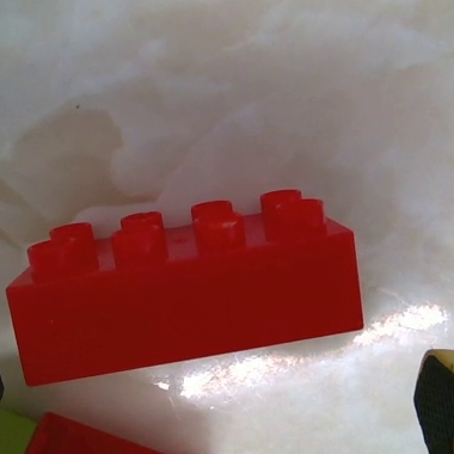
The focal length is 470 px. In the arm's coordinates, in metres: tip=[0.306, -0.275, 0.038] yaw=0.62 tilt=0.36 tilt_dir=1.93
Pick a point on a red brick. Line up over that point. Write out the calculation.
Red brick: at (188, 290)
Where the gripper would land: (196, 324)
Error right in the image: about -0.004 m
Error up in the image: about 0.019 m
Image right, in the arm's axes = (cos(yaw), sin(yaw)) = (cos(0.62), sin(0.62)) = (0.814, 0.581)
Image up, in the arm's axes = (-sin(yaw), cos(yaw)) = (-0.581, 0.814)
Move = error right * image right + error up * image up = -0.004 * (0.814, 0.581) + 0.019 * (-0.581, 0.814) = (-0.014, 0.013) m
New position = tip + move = (0.306, -0.275) + (-0.014, 0.013) = (0.292, -0.262) m
Length of the move = sqrt((-0.014)^2 + 0.013^2) = 0.019 m
Lined up before the move (within 0.02 m)? 0.019 < 0.02, so yes
